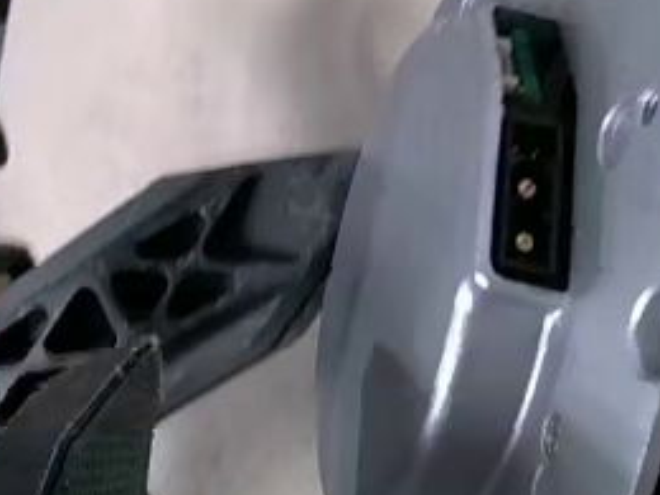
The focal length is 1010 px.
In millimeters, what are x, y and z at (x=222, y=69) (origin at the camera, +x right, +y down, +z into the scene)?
(-29, -49, 276)

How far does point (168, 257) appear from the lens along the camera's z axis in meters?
0.149

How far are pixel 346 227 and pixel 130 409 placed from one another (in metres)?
0.040

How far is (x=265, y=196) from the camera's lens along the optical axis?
14.3cm

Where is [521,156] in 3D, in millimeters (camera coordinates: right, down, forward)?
(16, -8, 85)

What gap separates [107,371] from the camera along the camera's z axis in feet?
0.312

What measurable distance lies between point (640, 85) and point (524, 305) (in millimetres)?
20

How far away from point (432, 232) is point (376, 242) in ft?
0.056

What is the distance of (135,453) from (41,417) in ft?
0.036

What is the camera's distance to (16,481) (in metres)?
0.078

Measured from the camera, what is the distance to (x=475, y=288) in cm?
8.3

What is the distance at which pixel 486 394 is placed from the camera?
85 millimetres

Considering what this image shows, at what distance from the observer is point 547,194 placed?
8.4 cm

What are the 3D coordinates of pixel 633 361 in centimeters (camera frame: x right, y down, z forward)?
(2.1, 0.8, 7.0)

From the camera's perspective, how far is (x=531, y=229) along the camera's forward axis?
0.084 metres

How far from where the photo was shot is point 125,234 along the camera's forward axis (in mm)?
148
